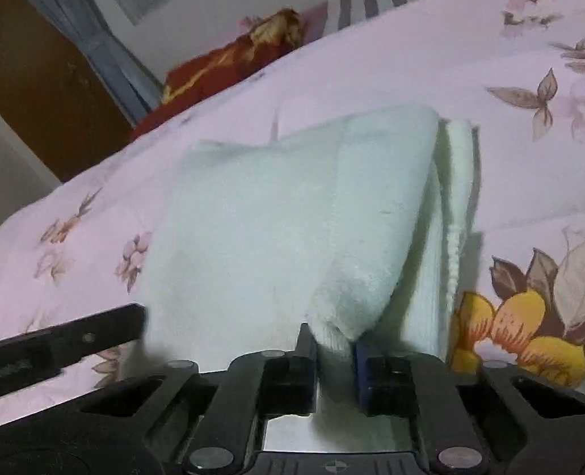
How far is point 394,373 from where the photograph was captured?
9.1 cm

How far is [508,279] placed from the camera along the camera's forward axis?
156mm

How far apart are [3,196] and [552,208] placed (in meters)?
2.733

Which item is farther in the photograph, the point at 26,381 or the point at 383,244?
the point at 26,381

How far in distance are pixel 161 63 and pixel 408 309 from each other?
2.056 m

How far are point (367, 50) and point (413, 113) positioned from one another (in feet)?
0.649

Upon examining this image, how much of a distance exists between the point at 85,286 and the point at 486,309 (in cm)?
34.2

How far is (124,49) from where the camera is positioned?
1774 mm

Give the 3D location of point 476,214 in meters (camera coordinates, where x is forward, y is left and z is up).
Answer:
(0.182, -0.085, 0.011)

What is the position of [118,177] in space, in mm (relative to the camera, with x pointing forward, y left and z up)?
(501, 223, 76)

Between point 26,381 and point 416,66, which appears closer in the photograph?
point 26,381

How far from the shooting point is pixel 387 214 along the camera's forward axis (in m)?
0.147

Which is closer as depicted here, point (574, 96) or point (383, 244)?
point (383, 244)

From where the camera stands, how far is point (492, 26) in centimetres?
27.9

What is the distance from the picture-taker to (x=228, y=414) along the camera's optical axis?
69mm

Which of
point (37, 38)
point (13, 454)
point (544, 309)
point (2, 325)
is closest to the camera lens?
point (13, 454)

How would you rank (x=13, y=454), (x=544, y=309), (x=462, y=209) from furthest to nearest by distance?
(x=462, y=209)
(x=544, y=309)
(x=13, y=454)

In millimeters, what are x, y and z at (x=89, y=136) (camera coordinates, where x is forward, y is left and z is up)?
(2159, 1170, 567)

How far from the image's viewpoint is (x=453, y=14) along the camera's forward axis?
1.053ft

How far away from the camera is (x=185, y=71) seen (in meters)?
1.452

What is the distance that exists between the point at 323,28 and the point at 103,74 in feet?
3.613

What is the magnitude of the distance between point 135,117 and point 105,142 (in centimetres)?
43.1

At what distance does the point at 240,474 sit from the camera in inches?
2.14
